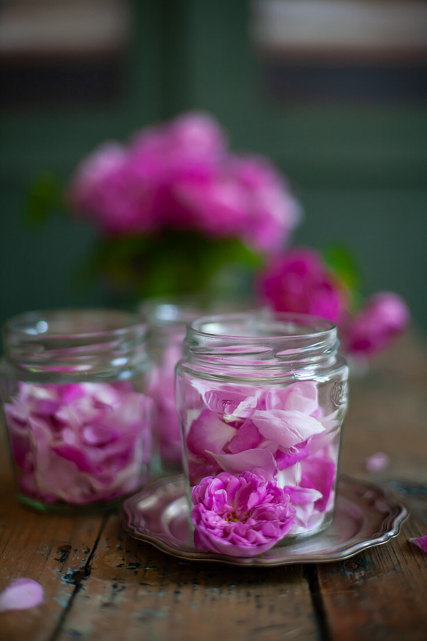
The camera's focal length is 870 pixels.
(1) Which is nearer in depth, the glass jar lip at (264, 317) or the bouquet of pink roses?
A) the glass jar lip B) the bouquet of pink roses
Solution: A
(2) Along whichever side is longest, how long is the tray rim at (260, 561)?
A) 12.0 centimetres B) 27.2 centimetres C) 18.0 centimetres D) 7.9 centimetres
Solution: A
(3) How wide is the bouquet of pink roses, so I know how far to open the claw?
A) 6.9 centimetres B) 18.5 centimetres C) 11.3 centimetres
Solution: B
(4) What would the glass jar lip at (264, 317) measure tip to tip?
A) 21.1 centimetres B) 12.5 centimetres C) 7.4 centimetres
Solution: C
